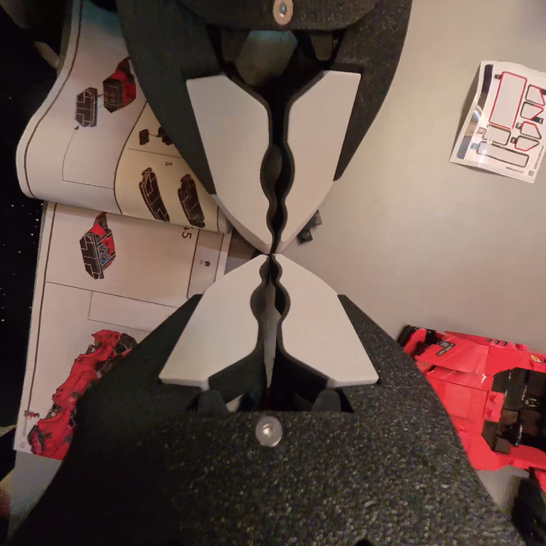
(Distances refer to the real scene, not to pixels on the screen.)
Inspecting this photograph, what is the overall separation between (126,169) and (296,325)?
0.427 feet

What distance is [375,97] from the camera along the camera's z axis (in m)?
0.089

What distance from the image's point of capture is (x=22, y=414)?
0.160 m

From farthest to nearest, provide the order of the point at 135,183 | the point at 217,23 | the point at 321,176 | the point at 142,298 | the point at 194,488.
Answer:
1. the point at 142,298
2. the point at 135,183
3. the point at 321,176
4. the point at 217,23
5. the point at 194,488

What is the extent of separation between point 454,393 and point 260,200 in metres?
0.145

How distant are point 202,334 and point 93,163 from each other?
12.8 cm

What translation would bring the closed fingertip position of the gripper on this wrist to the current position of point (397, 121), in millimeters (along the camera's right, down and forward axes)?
(82, -89, 2)

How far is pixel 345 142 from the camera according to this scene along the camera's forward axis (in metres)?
0.099

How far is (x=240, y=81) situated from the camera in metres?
0.079

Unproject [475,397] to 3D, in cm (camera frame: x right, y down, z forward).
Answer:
(10.8, 6.6, 12.2)

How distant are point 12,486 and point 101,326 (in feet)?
0.443

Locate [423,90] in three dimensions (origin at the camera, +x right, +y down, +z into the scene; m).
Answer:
(0.096, -0.116, 0.146)

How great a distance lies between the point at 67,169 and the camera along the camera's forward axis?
132 millimetres

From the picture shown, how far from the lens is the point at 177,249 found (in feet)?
0.500

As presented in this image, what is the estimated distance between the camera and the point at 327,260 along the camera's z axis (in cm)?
15.1

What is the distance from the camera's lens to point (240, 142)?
90 mm

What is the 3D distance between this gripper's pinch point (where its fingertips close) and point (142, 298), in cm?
9.1

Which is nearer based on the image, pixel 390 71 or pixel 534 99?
pixel 390 71

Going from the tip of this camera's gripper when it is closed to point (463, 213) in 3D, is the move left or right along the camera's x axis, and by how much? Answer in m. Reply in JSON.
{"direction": "right", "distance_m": 0.123}

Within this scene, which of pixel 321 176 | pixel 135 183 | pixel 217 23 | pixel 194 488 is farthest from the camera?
pixel 135 183

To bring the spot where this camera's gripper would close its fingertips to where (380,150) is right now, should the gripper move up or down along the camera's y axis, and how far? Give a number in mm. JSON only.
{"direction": "up", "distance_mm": 70}

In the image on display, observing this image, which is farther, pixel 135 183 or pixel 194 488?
pixel 135 183

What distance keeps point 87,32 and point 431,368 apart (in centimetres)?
30.0

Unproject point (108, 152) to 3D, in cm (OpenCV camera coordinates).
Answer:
(-9.5, -7.0, 13.2)

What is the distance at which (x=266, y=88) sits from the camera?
103 millimetres

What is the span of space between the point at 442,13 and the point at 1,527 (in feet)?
1.753
